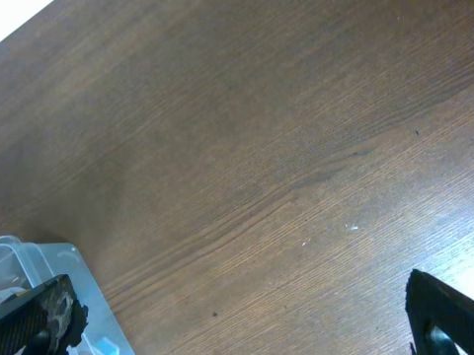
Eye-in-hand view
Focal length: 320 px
For the next grasp on the container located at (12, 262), shift left or shift right?
Left
I need the approach-axis distance from the fingertips to the container. Use centimetres.
Around 18.7 cm
